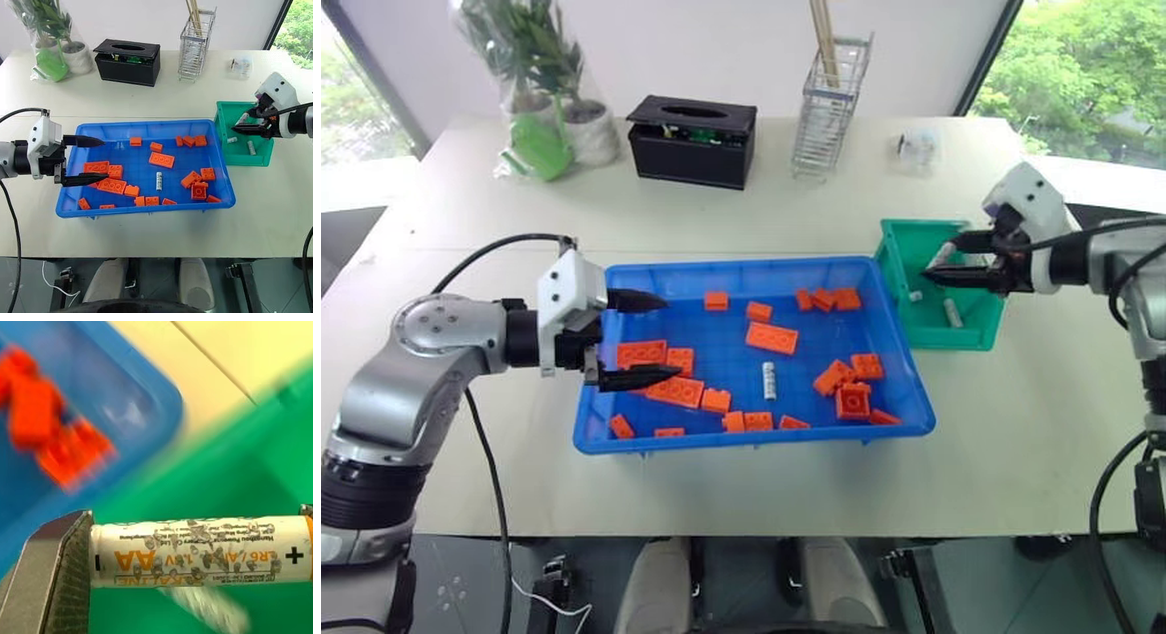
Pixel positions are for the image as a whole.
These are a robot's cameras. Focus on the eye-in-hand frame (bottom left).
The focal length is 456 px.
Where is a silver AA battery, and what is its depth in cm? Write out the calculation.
Position in the image: (198, 551)
Edge pixels: (201, 520), (203, 585)
Span in the image = sqrt((203 - 201)^2 + (585 - 520)^2) = 65 px
Physical span: about 1.4 cm
Distance = focal length * physical span / span in the image = 456 * 1.4 / 65 = 9.8 cm
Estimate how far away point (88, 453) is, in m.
0.21
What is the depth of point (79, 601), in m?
0.08
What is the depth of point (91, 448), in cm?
21.5
